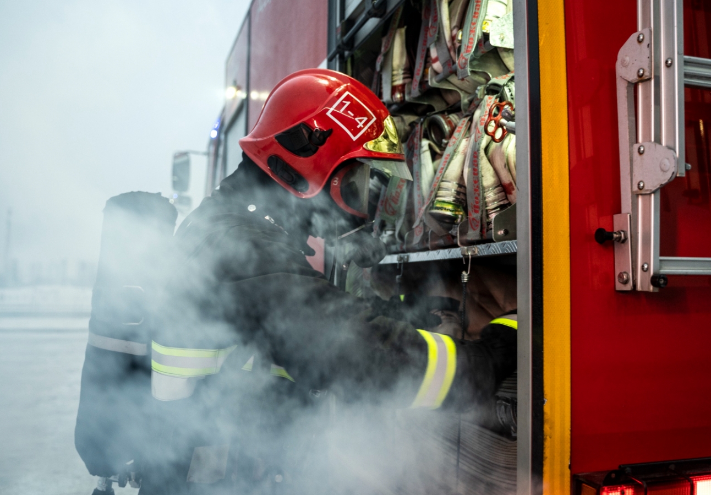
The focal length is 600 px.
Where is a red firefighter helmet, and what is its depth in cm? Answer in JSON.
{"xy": [325, 137], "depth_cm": 123.5}
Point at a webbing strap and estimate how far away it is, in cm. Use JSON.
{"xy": [475, 171], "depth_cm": 131.2}
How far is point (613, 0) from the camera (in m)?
0.882
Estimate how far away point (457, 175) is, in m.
1.396
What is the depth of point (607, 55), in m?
0.878
